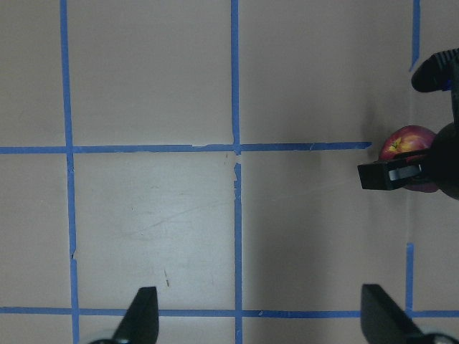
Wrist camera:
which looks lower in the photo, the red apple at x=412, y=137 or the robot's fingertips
the robot's fingertips
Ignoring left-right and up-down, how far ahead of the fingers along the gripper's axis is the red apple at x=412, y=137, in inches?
about 9.9in
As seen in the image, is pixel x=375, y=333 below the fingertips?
yes
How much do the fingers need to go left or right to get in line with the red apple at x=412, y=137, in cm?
right by 20.2cm
